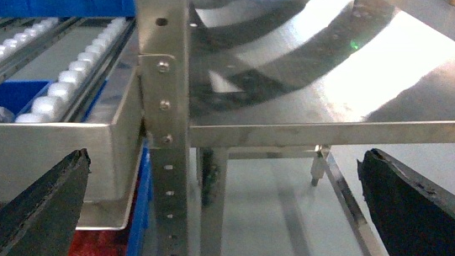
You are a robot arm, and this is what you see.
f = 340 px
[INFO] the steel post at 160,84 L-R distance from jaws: 0.047 m to the left
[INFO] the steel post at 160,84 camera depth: 0.363 m
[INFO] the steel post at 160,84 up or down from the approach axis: down
